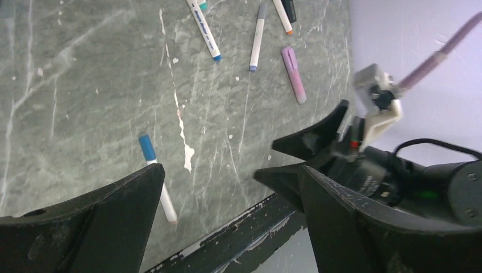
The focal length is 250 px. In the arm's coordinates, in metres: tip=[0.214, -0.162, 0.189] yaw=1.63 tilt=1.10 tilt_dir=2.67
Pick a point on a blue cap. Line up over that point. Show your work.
Blue cap: pixel (144, 140)
Where the gripper would land: (121, 151)
Gap right in the image ≈ 0.024 m
Gap up in the image ≈ 0.012 m
Image right, in the arm's axes = (cos(yaw), sin(yaw)) = (cos(1.63), sin(1.63)) = (-0.059, 0.998)
Image up, in the arm's axes = (-sin(yaw), cos(yaw)) = (-0.998, -0.059)
Move = gap right * image right + gap up * image up = 0.024 * (-0.059, 0.998) + 0.012 * (-0.998, -0.059) = (-0.013, 0.023) m
Goal = tip + move = (0.214, -0.162) + (-0.013, 0.023) = (0.201, -0.139) m
Length of the move = sqrt((-0.013)^2 + 0.023^2) = 0.026 m
Lined up to begin with (within 0.02 m)? 0.026 >= 0.02, so no
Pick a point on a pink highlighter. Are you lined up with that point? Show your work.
Pink highlighter: pixel (286, 51)
Where the gripper would land: (121, 151)
Gap right in the image ≈ 0.291 m
Gap up in the image ≈ 0.182 m
Image right, in the arm's axes = (cos(yaw), sin(yaw)) = (cos(1.63), sin(1.63)) = (-0.059, 0.998)
Image up, in the arm's axes = (-sin(yaw), cos(yaw)) = (-0.998, -0.059)
Move = gap right * image right + gap up * image up = 0.291 * (-0.059, 0.998) + 0.182 * (-0.998, -0.059) = (-0.199, 0.280) m
Goal = tip + move = (0.214, -0.162) + (-0.199, 0.280) = (0.015, 0.118) m
Length of the move = sqrt((-0.199)^2 + 0.280^2) = 0.344 m
Lined up (within 0.02 m)? 0.344 >= 0.02, so no
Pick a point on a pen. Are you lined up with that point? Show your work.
Pen: pixel (261, 13)
Where the gripper would land: (121, 151)
Gap right in the image ≈ 0.228 m
Gap up in the image ≈ 0.235 m
Image right, in the arm's axes = (cos(yaw), sin(yaw)) = (cos(1.63), sin(1.63)) = (-0.059, 0.998)
Image up, in the arm's axes = (-sin(yaw), cos(yaw)) = (-0.998, -0.059)
Move = gap right * image right + gap up * image up = 0.228 * (-0.059, 0.998) + 0.235 * (-0.998, -0.059) = (-0.248, 0.214) m
Goal = tip + move = (0.214, -0.162) + (-0.248, 0.214) = (-0.034, 0.052) m
Length of the move = sqrt((-0.248)^2 + 0.214^2) = 0.328 m
Lined up (within 0.02 m)? 0.328 >= 0.02, so no
